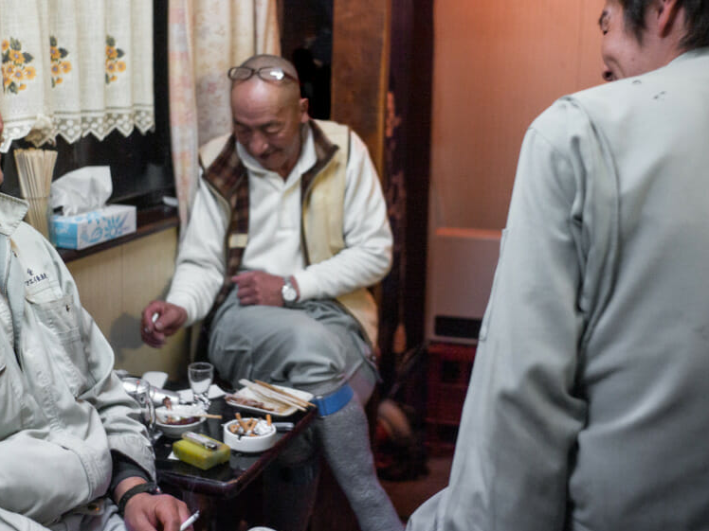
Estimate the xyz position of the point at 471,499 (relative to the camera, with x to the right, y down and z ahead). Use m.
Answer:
(0.16, 0.31, 1.22)

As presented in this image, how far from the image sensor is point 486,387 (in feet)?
3.89

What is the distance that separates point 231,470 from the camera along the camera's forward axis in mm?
2041

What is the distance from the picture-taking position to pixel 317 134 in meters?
2.93

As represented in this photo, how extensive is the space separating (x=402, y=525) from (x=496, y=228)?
2.26 m

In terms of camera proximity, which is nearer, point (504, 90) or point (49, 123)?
point (49, 123)

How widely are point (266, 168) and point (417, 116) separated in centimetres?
188

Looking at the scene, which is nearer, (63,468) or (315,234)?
(63,468)

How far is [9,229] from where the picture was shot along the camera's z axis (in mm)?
1802

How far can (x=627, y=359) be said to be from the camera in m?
1.14

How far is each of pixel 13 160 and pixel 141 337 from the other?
2.44 feet

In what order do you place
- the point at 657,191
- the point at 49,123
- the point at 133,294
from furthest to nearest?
the point at 133,294, the point at 49,123, the point at 657,191

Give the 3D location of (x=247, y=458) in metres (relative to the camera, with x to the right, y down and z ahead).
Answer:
(-0.25, 0.45, 2.10)

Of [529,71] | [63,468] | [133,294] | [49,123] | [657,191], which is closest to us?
[657,191]

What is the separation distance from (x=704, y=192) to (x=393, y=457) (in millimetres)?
2782

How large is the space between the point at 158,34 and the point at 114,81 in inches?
15.2

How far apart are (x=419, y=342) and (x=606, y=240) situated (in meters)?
3.27

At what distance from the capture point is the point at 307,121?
2.94 metres

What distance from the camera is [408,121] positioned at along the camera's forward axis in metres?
4.51

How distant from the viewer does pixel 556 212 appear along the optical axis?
1121mm

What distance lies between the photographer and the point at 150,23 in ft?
8.71

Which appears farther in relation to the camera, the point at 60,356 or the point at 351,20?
the point at 351,20

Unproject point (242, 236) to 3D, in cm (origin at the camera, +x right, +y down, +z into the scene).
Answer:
(-37, -10, 291)
